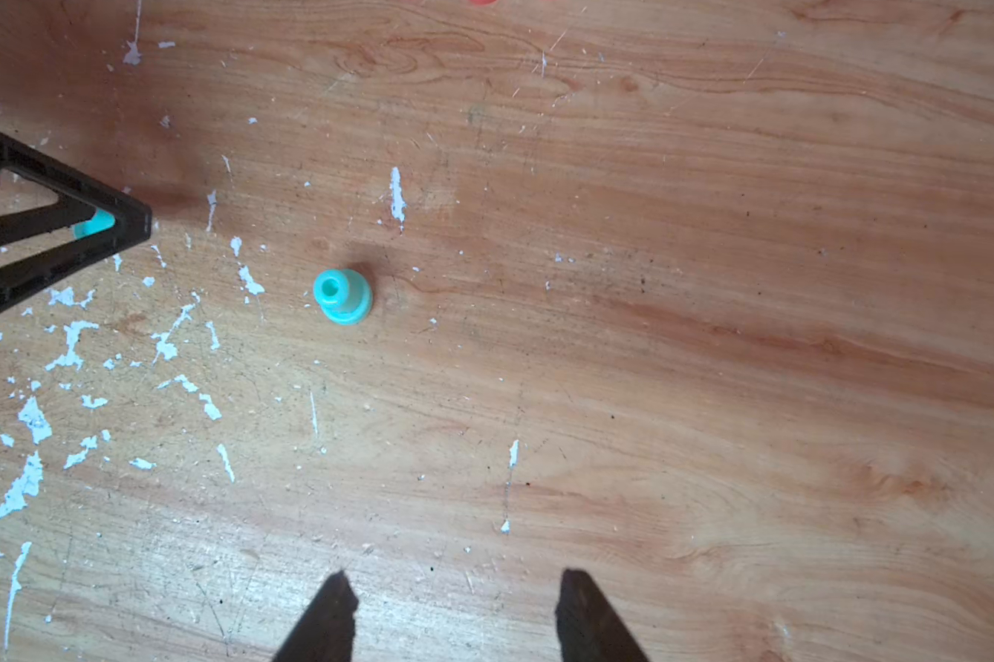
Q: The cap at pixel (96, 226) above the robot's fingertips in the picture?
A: Yes.
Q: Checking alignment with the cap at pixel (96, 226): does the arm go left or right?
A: Left for the cap at pixel (96, 226).
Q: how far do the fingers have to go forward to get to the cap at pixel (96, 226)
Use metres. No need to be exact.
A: About 0.17 m along the axis.
